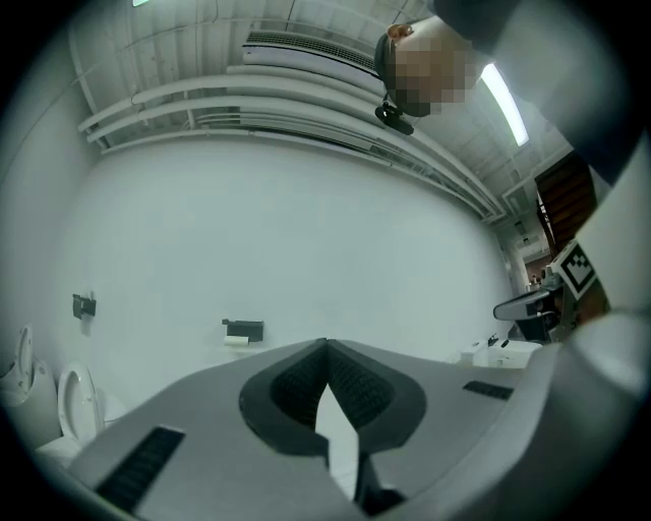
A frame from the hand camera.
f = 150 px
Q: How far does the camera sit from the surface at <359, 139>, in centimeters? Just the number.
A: 127
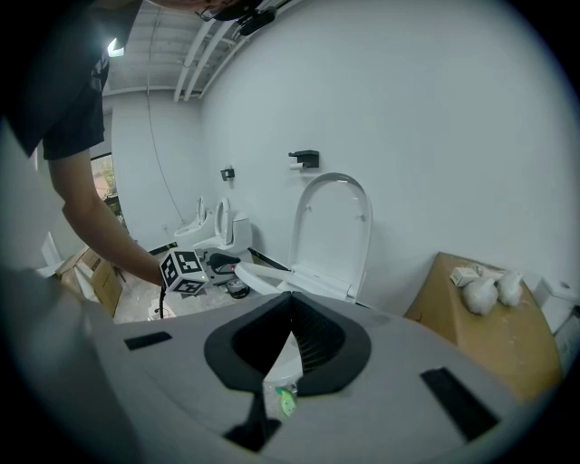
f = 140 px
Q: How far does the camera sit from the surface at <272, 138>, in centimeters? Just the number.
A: 101
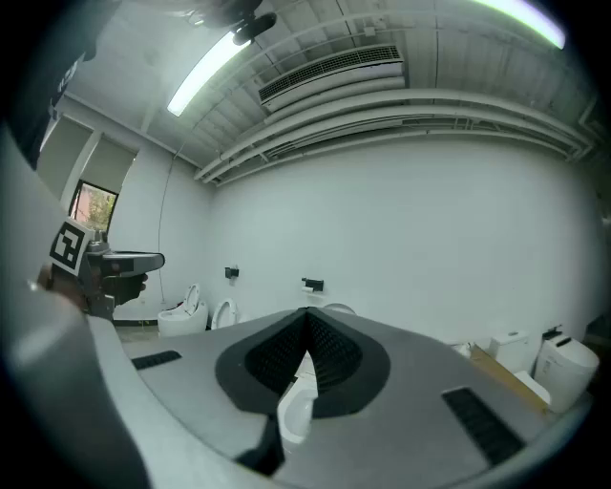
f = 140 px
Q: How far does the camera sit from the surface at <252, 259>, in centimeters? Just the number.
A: 175
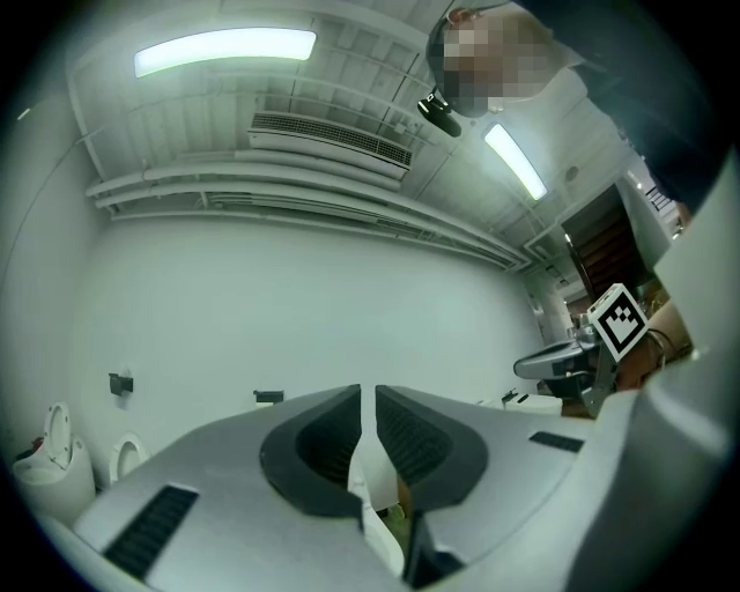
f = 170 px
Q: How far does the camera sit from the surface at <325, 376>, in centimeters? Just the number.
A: 114
